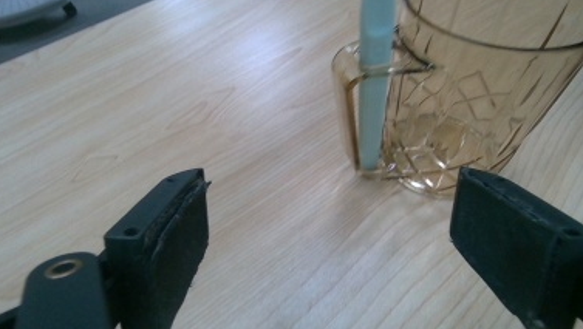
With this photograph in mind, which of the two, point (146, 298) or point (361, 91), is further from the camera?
point (361, 91)

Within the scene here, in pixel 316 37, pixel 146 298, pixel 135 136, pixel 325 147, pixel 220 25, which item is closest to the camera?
pixel 146 298

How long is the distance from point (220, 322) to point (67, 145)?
6.97 inches

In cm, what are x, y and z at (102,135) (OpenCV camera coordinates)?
(-13.9, -2.2, 24.7)

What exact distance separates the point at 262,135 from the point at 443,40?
0.137m

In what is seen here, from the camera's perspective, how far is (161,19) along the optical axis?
1.133 feet

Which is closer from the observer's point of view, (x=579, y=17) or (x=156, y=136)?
(x=579, y=17)

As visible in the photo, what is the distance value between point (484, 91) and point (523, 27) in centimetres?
6.6

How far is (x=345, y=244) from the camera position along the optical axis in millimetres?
180

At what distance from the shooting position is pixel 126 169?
225 millimetres

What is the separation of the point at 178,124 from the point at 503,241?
22.1cm

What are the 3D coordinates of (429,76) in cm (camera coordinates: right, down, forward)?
(5.6, -3.6, 13.6)

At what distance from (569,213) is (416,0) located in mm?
142

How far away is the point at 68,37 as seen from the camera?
1.109 feet

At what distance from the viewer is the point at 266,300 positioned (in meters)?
0.166

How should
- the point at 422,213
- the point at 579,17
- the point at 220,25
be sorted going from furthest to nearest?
1. the point at 220,25
2. the point at 422,213
3. the point at 579,17

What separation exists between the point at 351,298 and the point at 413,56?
115mm

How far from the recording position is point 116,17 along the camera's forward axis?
0.356 metres

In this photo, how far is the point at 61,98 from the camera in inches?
10.95

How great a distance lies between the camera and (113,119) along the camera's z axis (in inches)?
10.10

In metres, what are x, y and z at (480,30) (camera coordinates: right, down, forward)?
(0.103, -0.074, 0.183)

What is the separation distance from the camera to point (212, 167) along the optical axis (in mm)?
220

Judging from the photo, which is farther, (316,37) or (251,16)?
(251,16)
